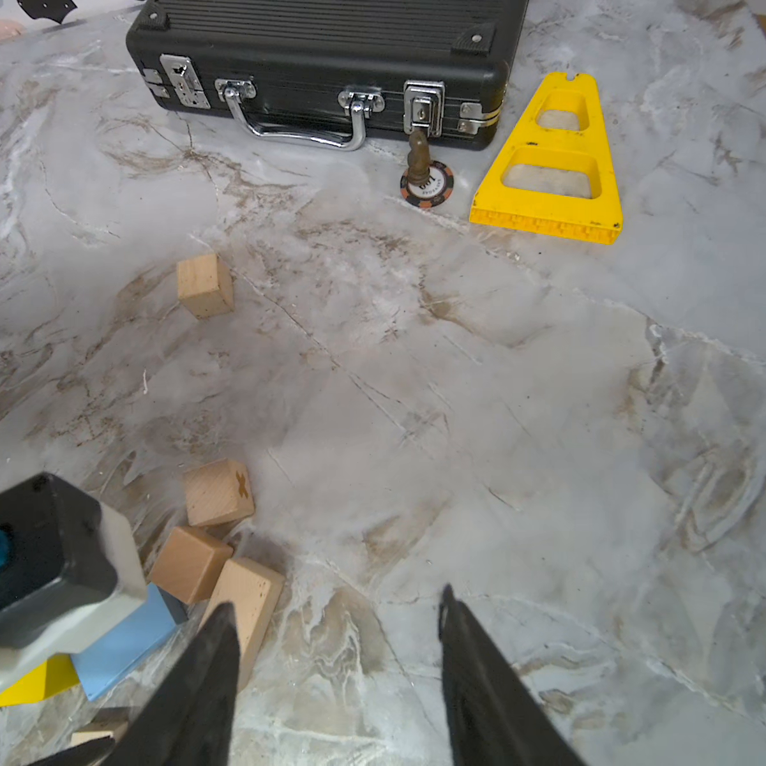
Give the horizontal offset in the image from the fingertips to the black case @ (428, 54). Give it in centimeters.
Best guess: 5.5 cm right.
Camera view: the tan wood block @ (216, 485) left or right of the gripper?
Going by the photo, left.
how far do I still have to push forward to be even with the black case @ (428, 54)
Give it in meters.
Something like 0.282 m.
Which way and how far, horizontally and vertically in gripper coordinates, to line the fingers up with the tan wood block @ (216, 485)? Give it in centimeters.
It's 7.4 cm left and 7.5 cm down in the gripper's frame.
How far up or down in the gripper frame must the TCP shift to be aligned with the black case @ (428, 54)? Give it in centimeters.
The TCP, moving up or down in the tool frame to center on the black case @ (428, 54), needs to go 14.1 cm up.
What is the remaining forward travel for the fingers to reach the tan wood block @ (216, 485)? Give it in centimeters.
Estimated 13.5 cm.
